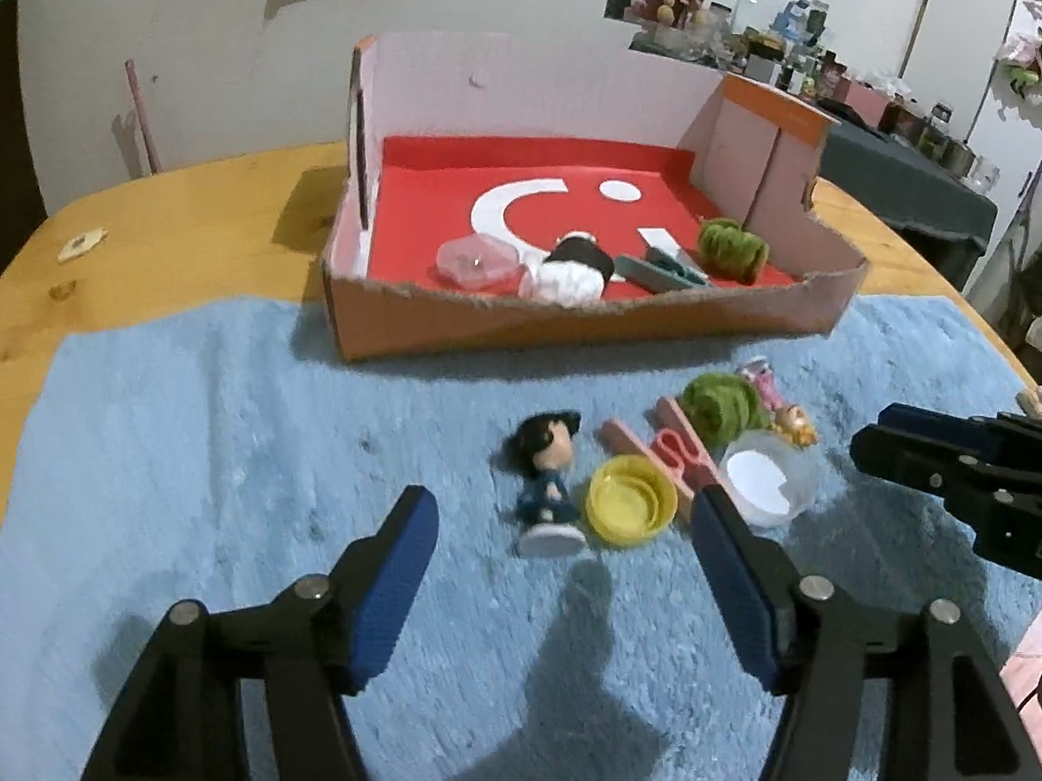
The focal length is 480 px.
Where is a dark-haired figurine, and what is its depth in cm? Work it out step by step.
Position in the image: (543, 451)
Edge pixels: (543, 413), (551, 557)
Size in pixels = √((551 - 543)² + (557 - 413)²) = 144 px
Physical size ≈ 4.7 cm
Depth = focal length × physical size / size in pixels = 480 × 4.7 / 144 = 15.7 cm
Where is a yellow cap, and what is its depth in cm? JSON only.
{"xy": [633, 500], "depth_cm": 15.1}
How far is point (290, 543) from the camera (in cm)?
12.5
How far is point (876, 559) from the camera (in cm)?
14.1
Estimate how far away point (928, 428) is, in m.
0.15
